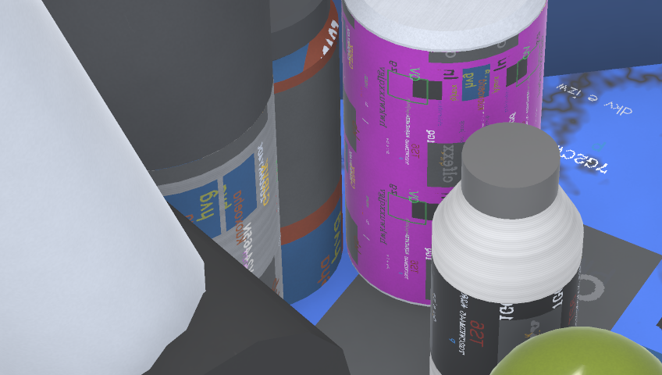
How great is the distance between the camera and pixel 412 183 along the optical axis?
760 mm

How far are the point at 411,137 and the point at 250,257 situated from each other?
93 mm

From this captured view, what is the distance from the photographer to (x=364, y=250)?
797mm

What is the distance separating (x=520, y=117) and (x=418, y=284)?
2.94 inches

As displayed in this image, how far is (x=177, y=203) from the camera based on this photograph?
644 millimetres

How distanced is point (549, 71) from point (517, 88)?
15.1 cm

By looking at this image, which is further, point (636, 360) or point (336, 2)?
point (336, 2)

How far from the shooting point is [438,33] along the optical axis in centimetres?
71.9

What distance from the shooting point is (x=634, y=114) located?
0.874 meters

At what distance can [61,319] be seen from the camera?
0.524 metres

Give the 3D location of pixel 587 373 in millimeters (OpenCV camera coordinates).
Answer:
(76, 55, 689)

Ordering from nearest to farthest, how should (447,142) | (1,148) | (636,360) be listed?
(1,148) → (636,360) → (447,142)

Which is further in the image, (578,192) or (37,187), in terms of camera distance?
(578,192)

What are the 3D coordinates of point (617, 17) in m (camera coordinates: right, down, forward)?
(0.108, -0.064, 0.876)

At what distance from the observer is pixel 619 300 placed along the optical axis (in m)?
0.803

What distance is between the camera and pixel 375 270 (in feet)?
2.617

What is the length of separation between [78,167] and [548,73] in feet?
1.365

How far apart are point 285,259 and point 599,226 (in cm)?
12.2

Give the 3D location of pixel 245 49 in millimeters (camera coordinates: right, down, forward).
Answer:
(-23, -37, 627)

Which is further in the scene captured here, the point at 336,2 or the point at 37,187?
the point at 336,2

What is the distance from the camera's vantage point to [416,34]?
2.364ft

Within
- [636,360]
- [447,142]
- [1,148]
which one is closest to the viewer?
[1,148]

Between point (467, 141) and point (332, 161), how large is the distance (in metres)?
0.071
